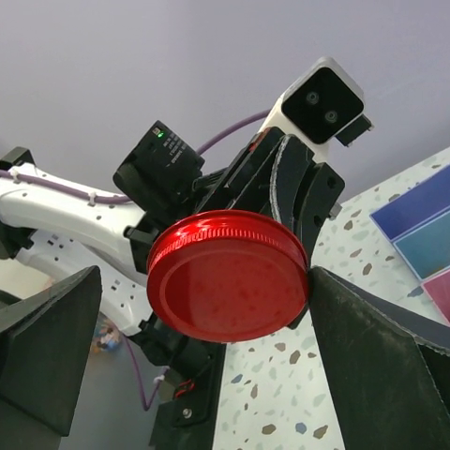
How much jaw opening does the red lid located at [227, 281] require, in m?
Somewhere near 0.06 m.
